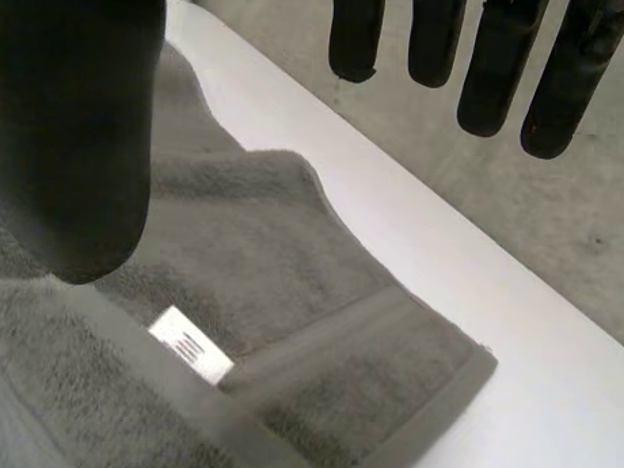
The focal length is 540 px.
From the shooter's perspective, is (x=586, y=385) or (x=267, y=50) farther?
(x=267, y=50)

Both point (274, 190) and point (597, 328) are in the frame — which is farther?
point (597, 328)

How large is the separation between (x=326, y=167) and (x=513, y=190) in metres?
0.235

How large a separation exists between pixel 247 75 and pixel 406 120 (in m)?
0.230

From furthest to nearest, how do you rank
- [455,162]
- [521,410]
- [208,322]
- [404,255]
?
[455,162] → [404,255] → [521,410] → [208,322]

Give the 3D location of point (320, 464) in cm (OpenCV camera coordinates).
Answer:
(0.5, 11.4, 26.8)

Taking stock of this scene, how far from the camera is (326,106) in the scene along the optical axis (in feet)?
2.620

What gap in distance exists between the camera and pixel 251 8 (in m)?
0.881

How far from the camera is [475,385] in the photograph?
1.251 ft

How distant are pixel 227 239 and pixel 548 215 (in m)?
0.419

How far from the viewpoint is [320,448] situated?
0.275 meters

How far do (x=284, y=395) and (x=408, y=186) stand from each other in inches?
17.20

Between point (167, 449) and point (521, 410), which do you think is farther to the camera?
point (521, 410)

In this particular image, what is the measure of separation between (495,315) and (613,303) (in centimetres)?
18.8

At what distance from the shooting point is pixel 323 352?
1.079ft

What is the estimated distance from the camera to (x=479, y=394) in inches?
14.96

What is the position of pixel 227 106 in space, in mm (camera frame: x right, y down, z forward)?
(-97, -148, 622)

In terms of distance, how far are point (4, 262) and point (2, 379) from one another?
0.064 metres

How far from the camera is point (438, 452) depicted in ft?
1.050

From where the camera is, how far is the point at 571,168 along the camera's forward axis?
0.592 meters

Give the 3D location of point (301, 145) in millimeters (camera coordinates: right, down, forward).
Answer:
(-11, -103, 625)

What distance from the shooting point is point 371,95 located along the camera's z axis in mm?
754

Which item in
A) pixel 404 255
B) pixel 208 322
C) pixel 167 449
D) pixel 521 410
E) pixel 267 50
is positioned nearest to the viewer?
pixel 167 449
